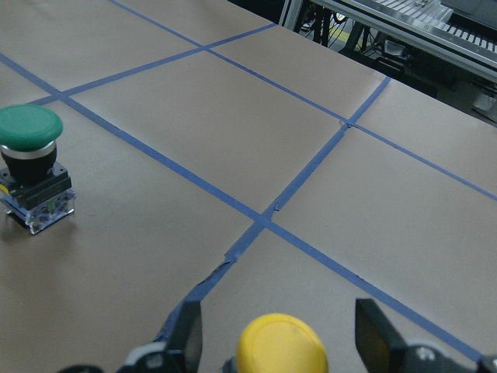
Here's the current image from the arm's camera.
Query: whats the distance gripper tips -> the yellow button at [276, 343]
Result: I'd put it at 2.1 cm.
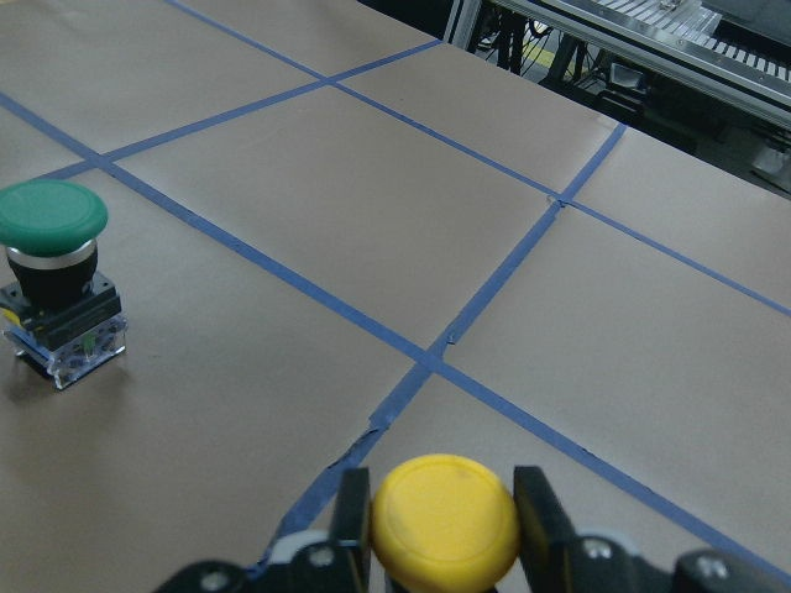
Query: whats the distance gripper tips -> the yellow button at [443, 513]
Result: I'd put it at 2.2 cm.
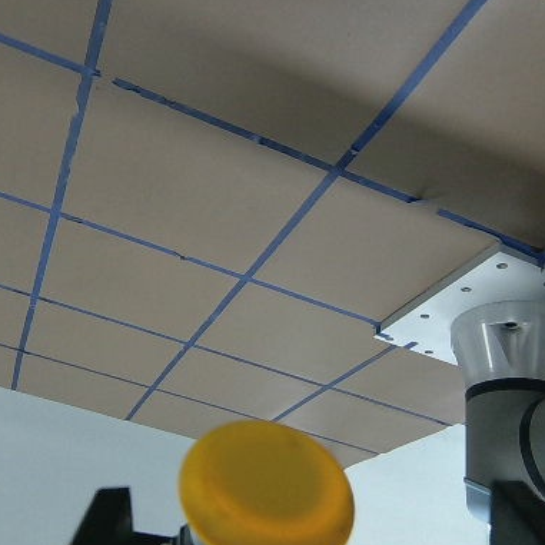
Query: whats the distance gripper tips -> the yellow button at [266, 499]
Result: I'd put it at 4.1 cm.
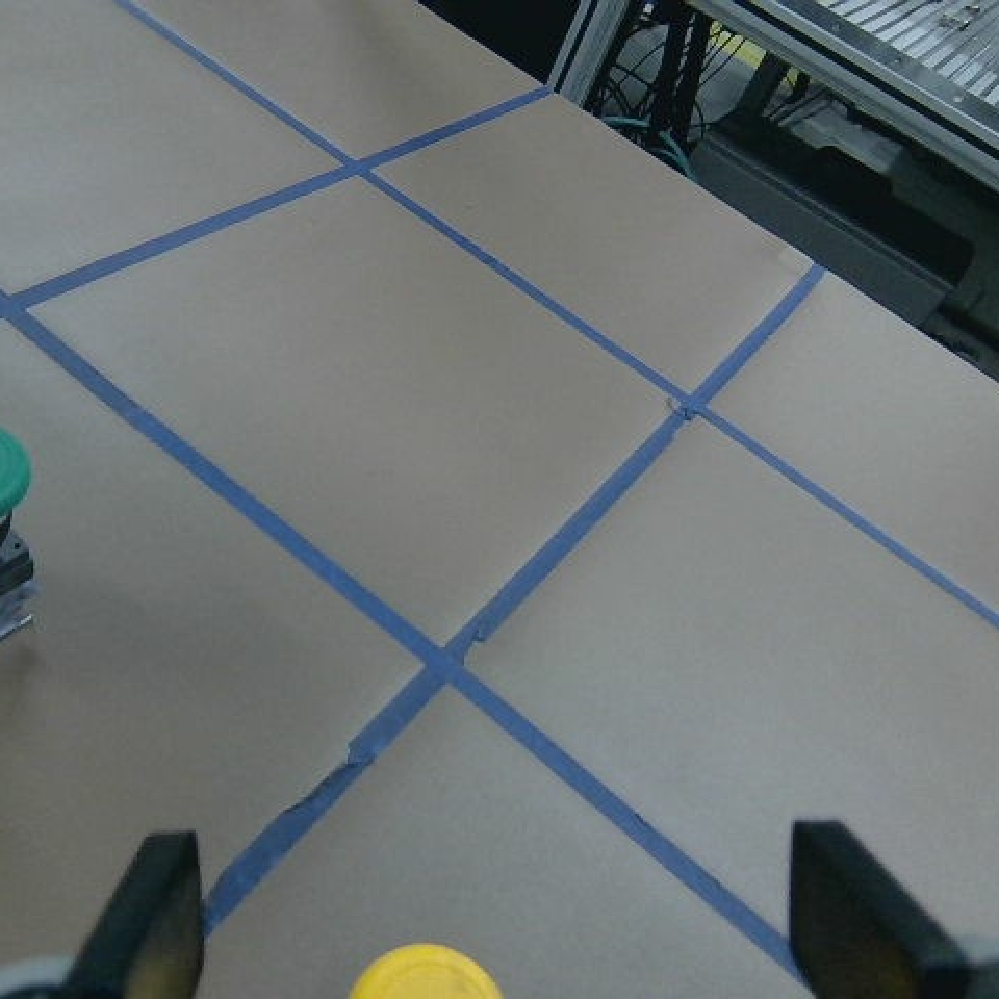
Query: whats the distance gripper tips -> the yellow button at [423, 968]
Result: I'd put it at 6.7 cm.
